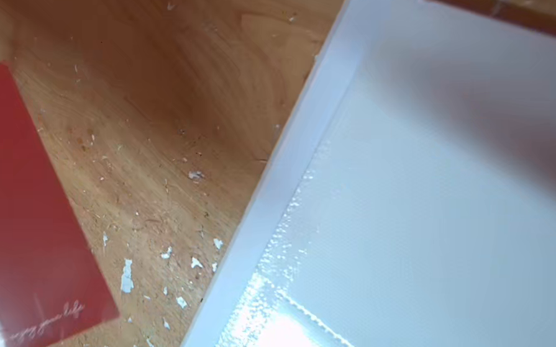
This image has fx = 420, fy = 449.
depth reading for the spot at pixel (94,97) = 23 cm.
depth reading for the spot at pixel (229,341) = 20 cm.
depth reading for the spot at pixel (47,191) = 13 cm.
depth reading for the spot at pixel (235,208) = 20 cm.
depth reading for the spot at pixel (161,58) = 21 cm.
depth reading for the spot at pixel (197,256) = 21 cm.
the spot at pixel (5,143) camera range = 12 cm.
